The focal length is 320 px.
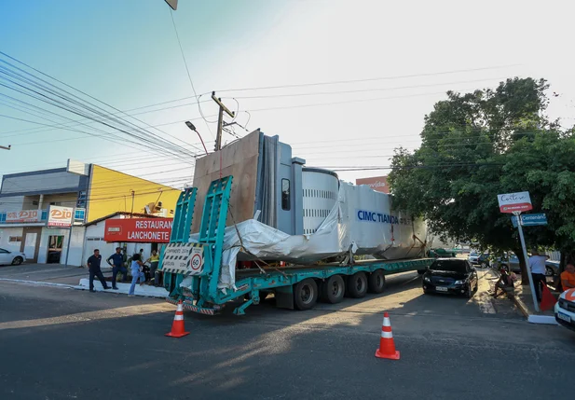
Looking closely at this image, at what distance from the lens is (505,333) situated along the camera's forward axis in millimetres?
6680

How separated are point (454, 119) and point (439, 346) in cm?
1537

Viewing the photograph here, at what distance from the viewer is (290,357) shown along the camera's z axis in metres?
5.03

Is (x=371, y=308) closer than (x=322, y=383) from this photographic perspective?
No

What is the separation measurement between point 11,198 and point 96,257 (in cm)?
2379

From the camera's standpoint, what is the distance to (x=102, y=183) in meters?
26.1

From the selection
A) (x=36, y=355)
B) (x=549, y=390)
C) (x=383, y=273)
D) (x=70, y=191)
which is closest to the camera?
(x=549, y=390)

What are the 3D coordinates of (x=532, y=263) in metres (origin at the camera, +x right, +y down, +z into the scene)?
(7.47, 1.93, 9.70)

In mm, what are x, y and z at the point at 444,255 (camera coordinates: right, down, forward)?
(12058, 4235, 24516)

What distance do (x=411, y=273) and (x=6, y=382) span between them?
71.8 ft

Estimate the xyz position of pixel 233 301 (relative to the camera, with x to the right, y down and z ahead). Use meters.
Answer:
(-1.76, 3.31, 10.37)

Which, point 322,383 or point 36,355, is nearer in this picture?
point 322,383

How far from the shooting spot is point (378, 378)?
4238mm

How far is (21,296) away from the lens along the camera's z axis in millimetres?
11414

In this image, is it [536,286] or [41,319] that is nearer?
[41,319]

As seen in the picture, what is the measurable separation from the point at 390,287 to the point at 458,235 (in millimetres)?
3705

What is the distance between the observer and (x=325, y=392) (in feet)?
12.5

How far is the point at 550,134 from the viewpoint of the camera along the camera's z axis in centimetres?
925

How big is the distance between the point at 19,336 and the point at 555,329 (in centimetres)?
1107

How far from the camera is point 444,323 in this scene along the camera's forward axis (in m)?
7.59

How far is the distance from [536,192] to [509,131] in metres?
4.56

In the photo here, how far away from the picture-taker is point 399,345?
5738 millimetres

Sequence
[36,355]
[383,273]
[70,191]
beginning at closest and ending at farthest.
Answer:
[36,355] → [383,273] → [70,191]
